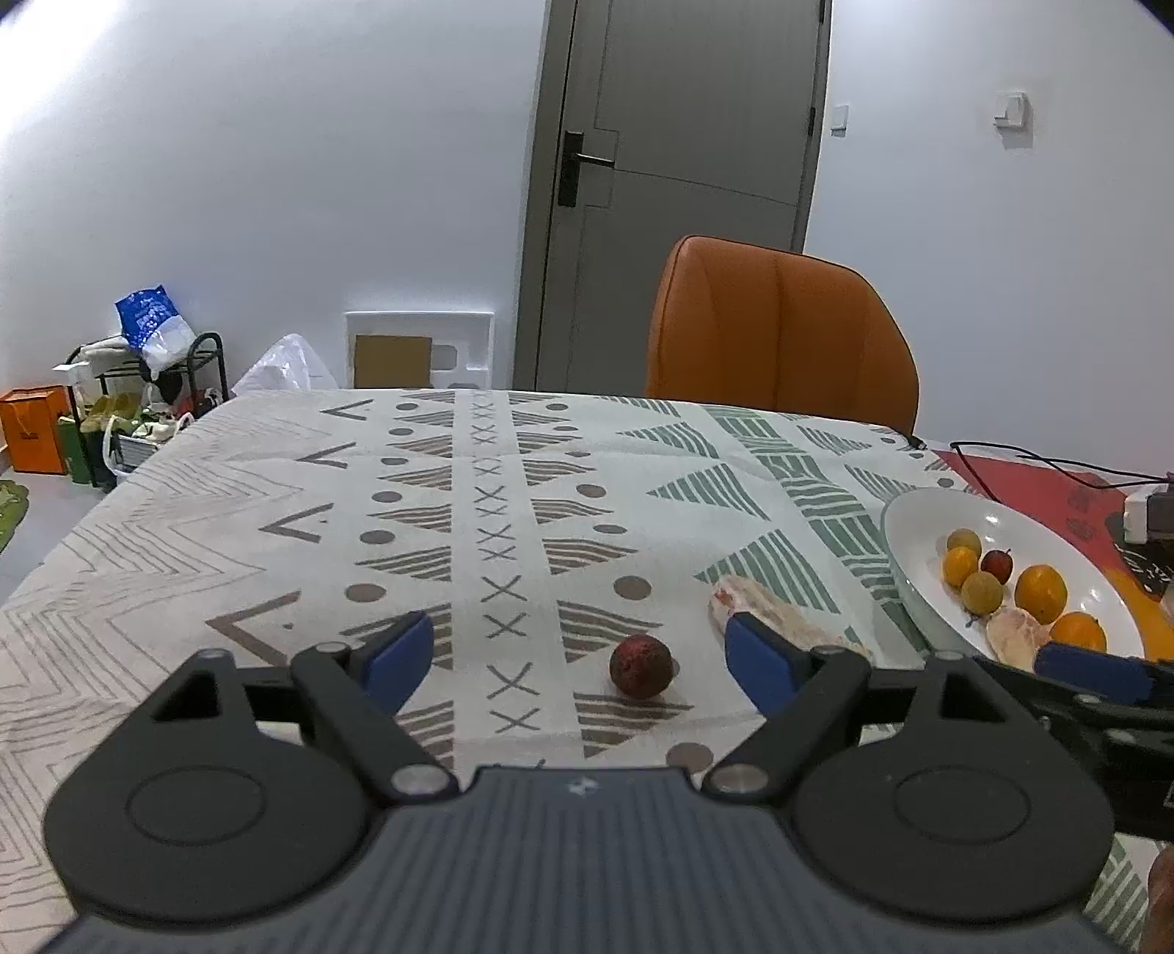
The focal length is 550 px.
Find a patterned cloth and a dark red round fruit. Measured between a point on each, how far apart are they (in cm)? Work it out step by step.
Patterned cloth: at (552, 528), depth ≈ 29.5 cm
Dark red round fruit: at (642, 660), depth ≈ 20.3 cm
Gap across the image ≈ 6.0 cm
Depth gap = 29.5 − 20.3 = 9.2 cm
Distance = √(gap across the image² + depth gap²) = √(6.0² + 9.2²) = 11.0 cm
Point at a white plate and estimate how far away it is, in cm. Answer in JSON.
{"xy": [919, 521], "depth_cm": 30.5}
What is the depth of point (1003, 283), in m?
0.790
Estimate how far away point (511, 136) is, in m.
1.328
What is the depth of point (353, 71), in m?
1.142
